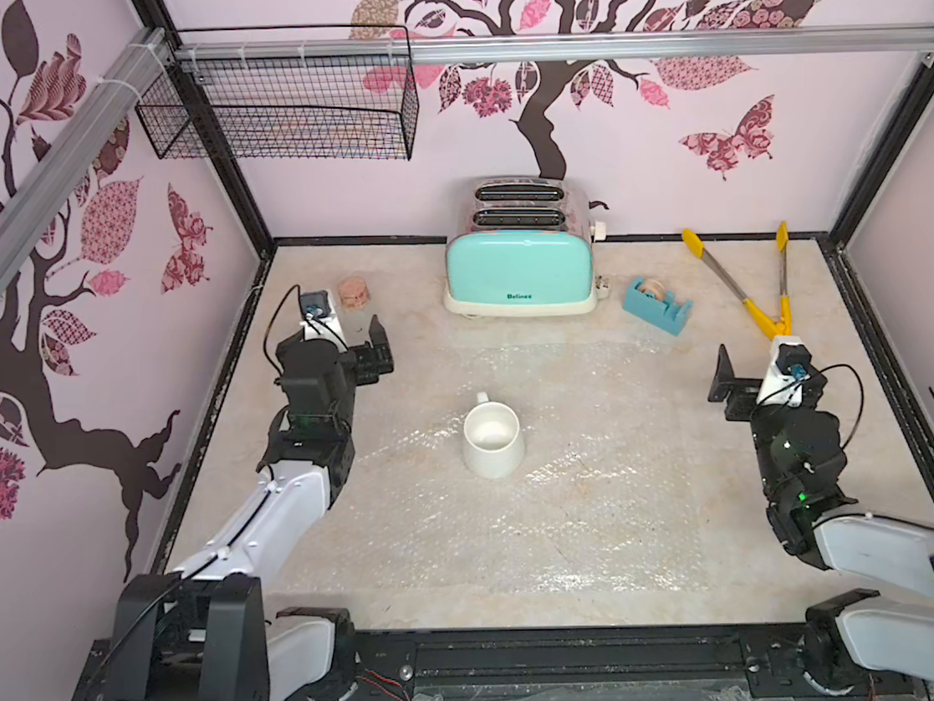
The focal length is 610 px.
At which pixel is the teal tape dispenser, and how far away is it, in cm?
(649, 301), 107.2 cm
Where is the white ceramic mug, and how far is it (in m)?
(492, 445), 0.849 m
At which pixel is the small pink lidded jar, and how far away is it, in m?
(354, 294), 1.002 m
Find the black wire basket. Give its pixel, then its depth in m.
(263, 83), 0.938 m
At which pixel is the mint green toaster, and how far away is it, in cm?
(523, 245), 98.3 cm
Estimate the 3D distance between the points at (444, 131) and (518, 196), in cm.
18.3
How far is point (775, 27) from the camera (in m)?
0.953
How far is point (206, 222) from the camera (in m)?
1.060
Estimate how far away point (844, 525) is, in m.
0.612
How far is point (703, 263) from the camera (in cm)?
118.6
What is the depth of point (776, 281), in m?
1.167
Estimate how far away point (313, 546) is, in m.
0.855
